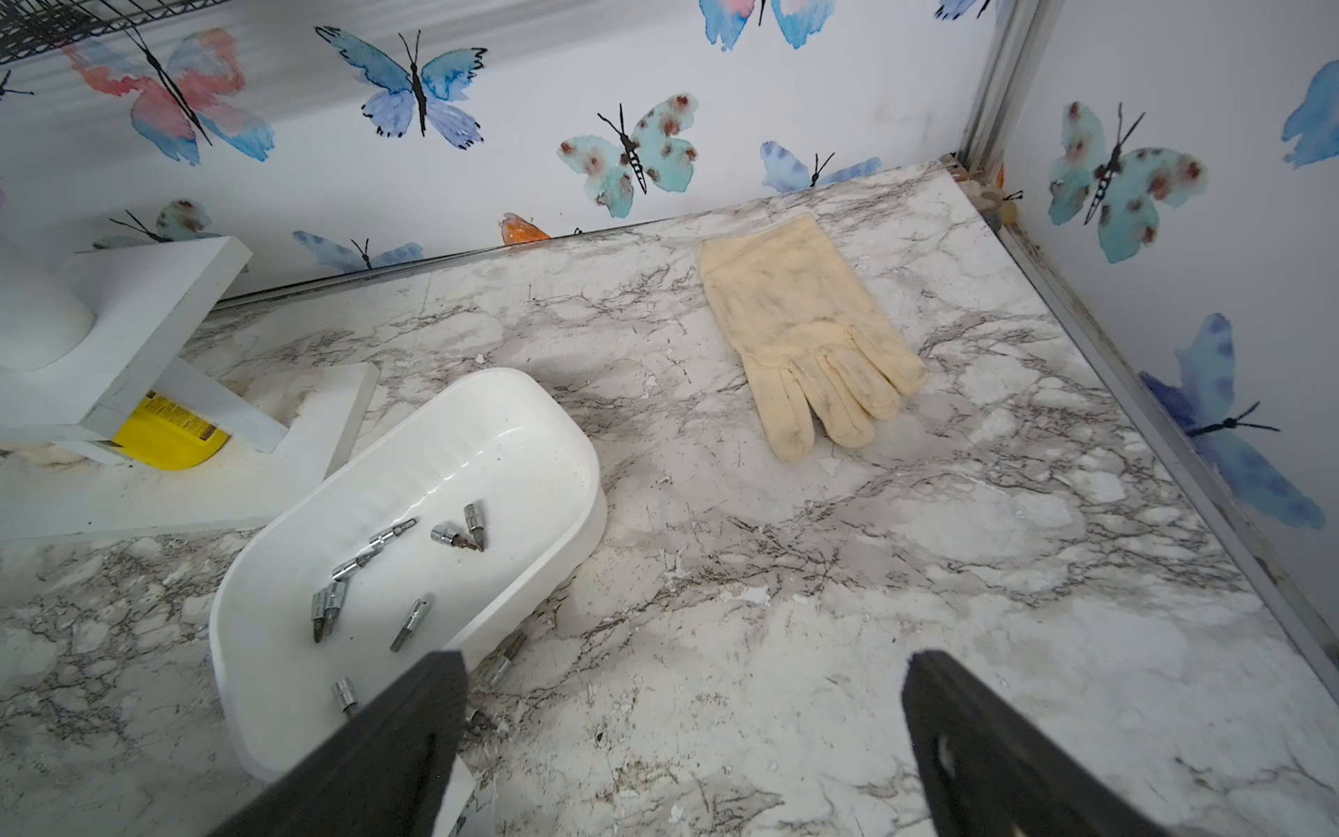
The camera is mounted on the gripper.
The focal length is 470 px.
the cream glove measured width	5.0 in.
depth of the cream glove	16.0 in.
